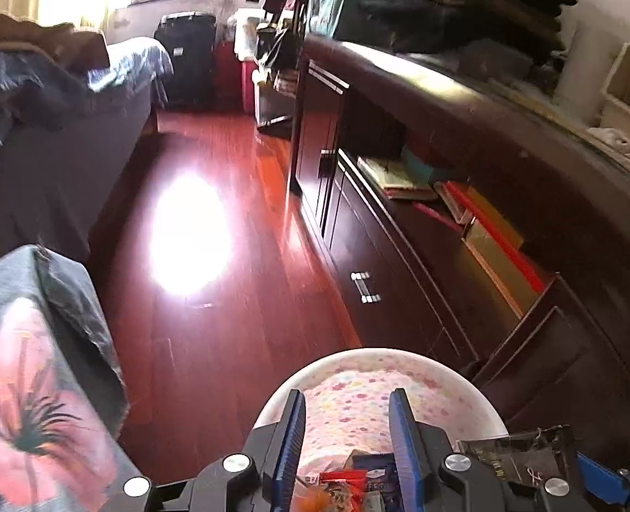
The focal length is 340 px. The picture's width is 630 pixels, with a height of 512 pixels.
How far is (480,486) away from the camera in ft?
0.183

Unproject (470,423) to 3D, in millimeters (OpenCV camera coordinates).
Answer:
(141, 149, 254)

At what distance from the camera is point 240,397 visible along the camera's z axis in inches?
26.24

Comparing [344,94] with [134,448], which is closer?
[134,448]

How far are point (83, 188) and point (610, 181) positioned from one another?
1.024 meters

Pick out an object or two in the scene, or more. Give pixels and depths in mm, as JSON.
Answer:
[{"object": "pink floral bin", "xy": [477, 408], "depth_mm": 247}]

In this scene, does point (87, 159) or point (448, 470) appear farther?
point (87, 159)

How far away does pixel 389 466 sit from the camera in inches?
13.79

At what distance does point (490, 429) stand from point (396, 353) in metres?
0.110

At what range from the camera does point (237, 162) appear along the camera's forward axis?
1521 mm

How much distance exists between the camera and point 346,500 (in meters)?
0.322

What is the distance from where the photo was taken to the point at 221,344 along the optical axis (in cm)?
76.7

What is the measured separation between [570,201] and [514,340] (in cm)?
15.9

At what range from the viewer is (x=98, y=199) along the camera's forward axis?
856 mm

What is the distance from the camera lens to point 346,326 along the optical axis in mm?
851

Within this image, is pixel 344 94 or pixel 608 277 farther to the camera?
pixel 344 94

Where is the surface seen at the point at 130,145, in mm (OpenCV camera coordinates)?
(-756, -481, 1186)

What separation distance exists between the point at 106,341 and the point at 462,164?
462 millimetres
